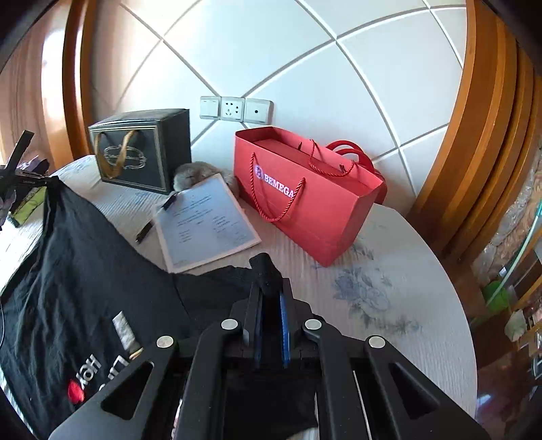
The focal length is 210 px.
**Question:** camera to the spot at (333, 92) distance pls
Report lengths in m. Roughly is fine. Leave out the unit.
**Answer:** 0.53

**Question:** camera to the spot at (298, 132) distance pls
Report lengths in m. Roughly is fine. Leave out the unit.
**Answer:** 0.64

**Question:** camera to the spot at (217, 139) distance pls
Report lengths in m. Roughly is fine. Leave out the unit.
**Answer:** 0.70

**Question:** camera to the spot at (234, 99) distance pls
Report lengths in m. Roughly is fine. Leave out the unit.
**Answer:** 0.59

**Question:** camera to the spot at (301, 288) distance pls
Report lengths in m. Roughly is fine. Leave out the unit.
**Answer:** 0.31

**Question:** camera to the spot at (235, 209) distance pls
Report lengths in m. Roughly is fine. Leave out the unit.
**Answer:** 0.39

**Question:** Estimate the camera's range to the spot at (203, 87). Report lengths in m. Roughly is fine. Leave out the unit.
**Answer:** 0.57

